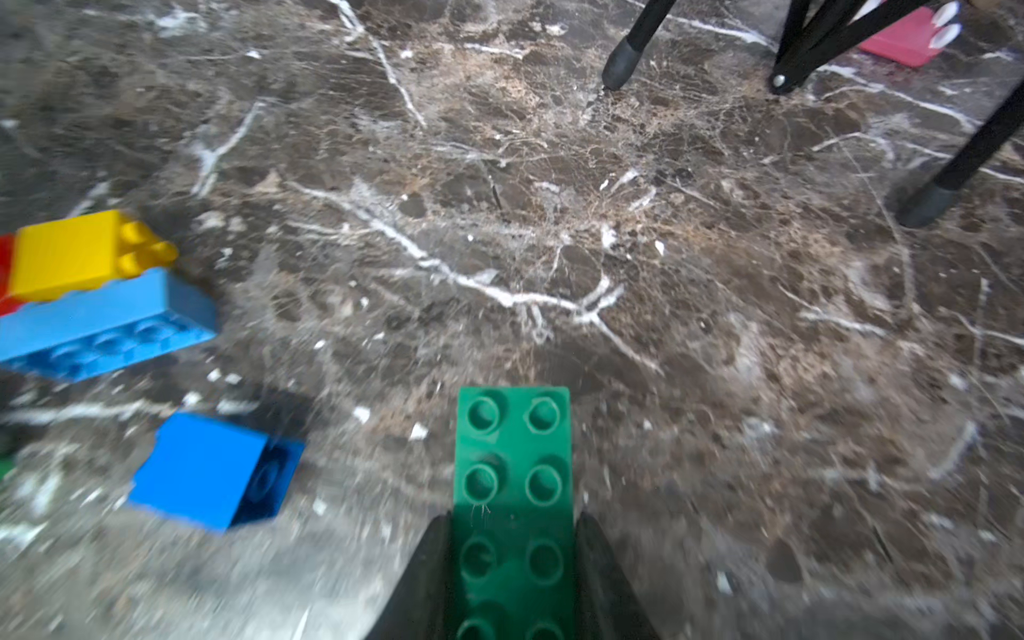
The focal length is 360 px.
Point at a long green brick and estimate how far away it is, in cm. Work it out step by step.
Location: (513, 581)
Endpoints: (453, 513), (572, 513)
Apparent size = 572 - 453 = 119 px
True size ~ 3.0 cm
Depth = focal length * true size / apparent size = 360 * 3.0 / 119 = 9.1 cm
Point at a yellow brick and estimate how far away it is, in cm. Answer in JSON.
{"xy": [90, 241], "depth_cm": 15.7}
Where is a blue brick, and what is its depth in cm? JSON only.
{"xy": [172, 318], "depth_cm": 15.6}
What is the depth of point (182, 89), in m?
0.228
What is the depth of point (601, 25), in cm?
26.8
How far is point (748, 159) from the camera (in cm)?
23.5
